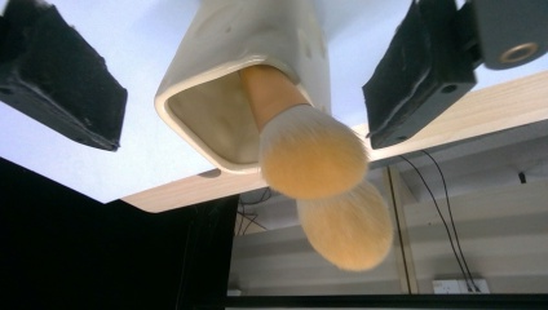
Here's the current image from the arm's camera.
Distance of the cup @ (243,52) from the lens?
12.2 cm
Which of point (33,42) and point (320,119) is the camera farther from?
point (320,119)
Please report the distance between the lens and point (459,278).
103.4 cm
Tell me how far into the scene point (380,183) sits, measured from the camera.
146.1 cm
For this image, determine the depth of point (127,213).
114.1 cm
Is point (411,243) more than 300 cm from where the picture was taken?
no
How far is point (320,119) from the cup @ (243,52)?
5.6 cm
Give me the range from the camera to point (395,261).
120.6 cm
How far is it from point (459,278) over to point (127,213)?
131.1 cm
